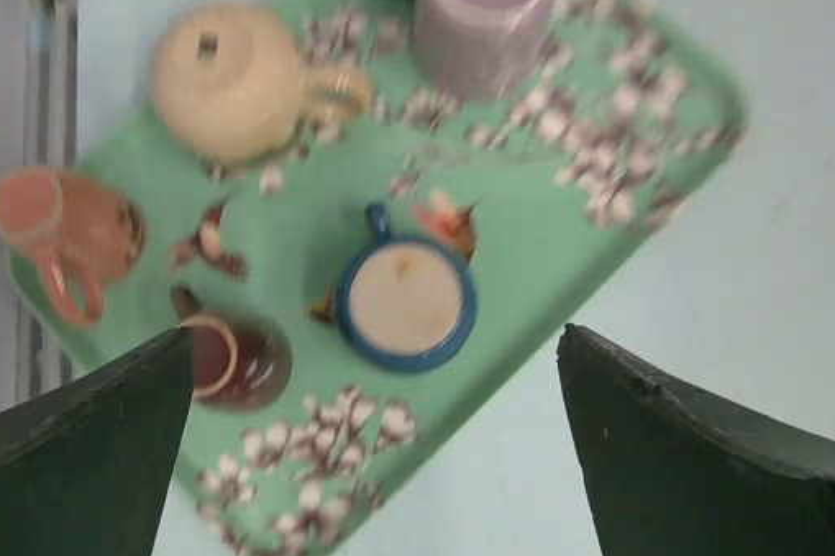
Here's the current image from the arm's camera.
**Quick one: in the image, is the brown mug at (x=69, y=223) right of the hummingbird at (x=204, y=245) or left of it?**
left

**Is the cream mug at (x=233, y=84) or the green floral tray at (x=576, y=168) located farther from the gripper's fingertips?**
the green floral tray

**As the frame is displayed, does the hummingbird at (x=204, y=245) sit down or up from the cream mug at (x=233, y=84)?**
down

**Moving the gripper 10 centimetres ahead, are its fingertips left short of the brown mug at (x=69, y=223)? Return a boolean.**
true

